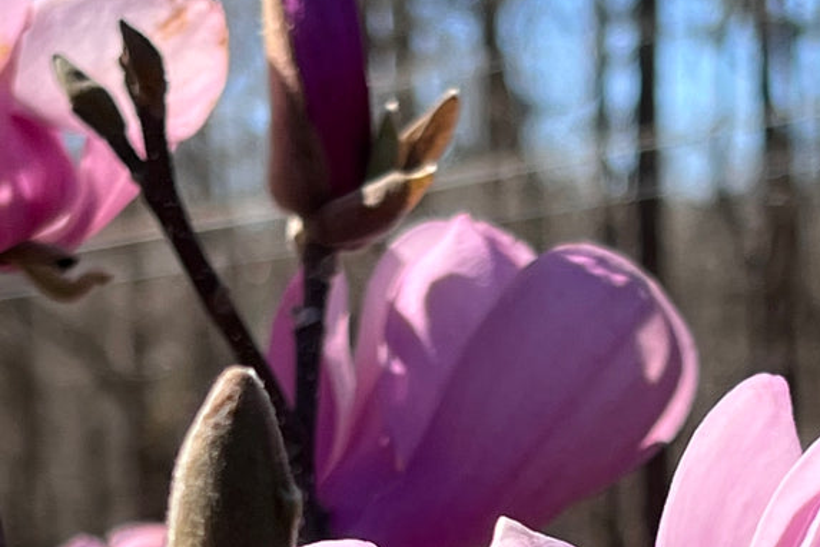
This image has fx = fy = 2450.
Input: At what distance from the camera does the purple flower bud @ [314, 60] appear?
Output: approximately 35.1 centimetres
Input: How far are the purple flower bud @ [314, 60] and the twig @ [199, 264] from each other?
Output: approximately 3.6 centimetres
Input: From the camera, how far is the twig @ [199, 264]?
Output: approximately 33.9 centimetres
